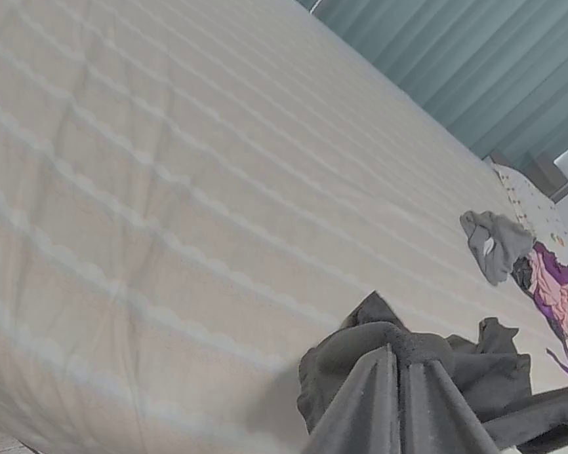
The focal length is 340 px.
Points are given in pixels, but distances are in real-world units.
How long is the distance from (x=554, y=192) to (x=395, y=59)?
1.193 meters

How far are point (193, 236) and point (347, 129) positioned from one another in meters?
0.511

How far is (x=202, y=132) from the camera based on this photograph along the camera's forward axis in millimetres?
485

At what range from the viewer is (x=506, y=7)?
1.202 meters

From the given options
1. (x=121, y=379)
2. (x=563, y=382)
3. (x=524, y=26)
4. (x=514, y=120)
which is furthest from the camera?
(x=514, y=120)

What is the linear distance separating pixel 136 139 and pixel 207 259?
0.569ft

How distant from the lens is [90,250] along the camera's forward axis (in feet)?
1.028

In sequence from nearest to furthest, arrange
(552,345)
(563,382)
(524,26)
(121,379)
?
(121,379)
(563,382)
(552,345)
(524,26)

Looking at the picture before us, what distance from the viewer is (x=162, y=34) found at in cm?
56.7

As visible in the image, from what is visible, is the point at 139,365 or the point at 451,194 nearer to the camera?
the point at 139,365

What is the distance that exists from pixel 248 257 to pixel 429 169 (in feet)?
2.386

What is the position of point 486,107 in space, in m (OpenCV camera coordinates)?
(1.098, -0.670, 1.574)

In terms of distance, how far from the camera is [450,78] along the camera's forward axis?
153.3 cm

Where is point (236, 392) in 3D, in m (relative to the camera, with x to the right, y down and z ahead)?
(-0.049, 0.149, 0.307)

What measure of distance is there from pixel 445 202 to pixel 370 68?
0.749 m

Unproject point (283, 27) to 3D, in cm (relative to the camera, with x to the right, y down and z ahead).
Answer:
(-3.2, -60.2, 95.5)

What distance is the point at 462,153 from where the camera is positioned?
1316mm

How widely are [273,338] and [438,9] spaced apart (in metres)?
1.693

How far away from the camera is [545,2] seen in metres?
1.106

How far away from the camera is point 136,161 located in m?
0.395

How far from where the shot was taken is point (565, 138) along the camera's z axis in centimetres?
153.0

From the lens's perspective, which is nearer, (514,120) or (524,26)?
(524,26)

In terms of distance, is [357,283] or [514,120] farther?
[514,120]
